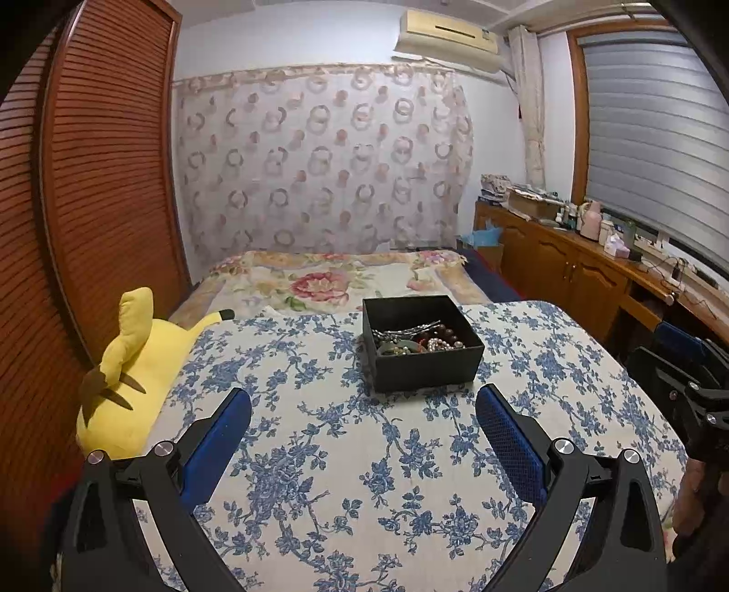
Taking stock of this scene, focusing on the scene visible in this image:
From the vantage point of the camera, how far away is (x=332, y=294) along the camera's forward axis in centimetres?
113.0

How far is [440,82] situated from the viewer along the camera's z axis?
1.59 metres

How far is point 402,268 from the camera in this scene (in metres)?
1.36

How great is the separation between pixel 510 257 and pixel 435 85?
146.2 centimetres

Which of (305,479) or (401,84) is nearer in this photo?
(305,479)

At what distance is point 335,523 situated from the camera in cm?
18.1

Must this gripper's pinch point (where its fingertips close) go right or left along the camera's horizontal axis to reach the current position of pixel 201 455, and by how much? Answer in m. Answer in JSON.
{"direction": "left", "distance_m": 0.048}

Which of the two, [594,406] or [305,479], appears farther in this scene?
[594,406]

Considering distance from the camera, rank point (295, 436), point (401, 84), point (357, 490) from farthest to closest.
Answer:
1. point (401, 84)
2. point (295, 436)
3. point (357, 490)

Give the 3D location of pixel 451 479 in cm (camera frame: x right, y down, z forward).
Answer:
(8.0, 15.7, 21.5)

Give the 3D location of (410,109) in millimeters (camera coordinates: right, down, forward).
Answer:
(348, -1510, 1707)

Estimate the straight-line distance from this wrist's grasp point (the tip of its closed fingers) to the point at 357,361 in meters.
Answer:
0.24

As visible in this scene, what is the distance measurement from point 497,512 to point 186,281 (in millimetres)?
1426

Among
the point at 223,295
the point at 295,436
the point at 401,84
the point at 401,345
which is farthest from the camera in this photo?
the point at 401,84

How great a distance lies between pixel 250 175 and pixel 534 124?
2.23m

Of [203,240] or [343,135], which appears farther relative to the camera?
[203,240]

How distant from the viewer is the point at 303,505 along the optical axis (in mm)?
194

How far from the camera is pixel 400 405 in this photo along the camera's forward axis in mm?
300

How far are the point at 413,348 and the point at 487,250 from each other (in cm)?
173.4

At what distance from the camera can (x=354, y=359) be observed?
36.9cm

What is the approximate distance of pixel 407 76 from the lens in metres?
1.56

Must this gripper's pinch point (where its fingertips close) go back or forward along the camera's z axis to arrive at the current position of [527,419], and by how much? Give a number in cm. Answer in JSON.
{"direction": "back", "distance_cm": 5.0}

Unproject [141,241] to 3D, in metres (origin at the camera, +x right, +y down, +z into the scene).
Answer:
(-0.821, -0.253, 0.768)

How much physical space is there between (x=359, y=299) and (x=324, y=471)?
88.8 centimetres

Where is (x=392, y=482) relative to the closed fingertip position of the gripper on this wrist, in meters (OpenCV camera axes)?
(0.026, 0.120, 0.086)

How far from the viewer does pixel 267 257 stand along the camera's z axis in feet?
4.53

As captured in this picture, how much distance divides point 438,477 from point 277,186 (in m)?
2.08
